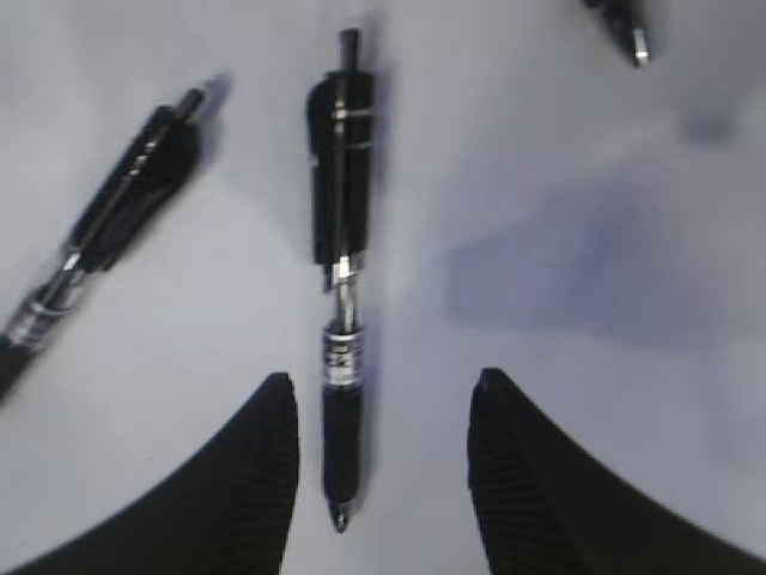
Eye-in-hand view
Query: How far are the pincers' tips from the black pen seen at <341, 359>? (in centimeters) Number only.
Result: 4.0
